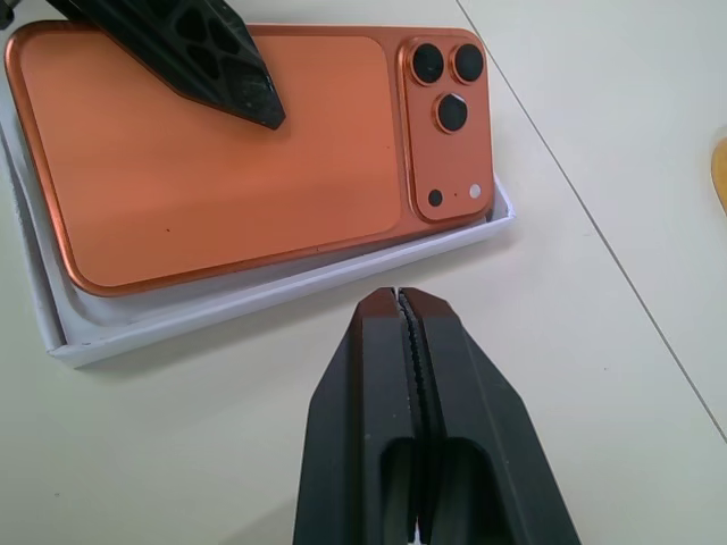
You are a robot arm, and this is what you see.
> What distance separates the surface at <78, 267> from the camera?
12.5 cm
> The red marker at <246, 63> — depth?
no red marker in this image
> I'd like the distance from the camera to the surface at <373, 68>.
16.2 cm
